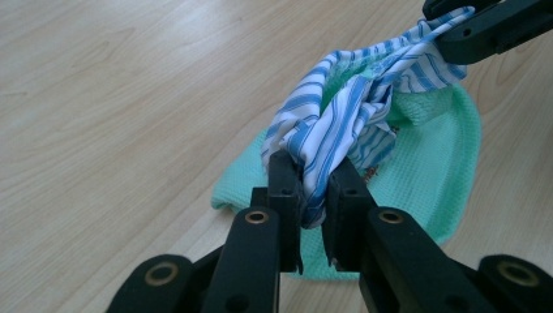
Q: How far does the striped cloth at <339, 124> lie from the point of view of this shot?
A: 3.5 inches
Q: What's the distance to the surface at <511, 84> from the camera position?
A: 9.1 inches
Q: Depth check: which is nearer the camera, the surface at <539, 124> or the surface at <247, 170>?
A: The surface at <247, 170>
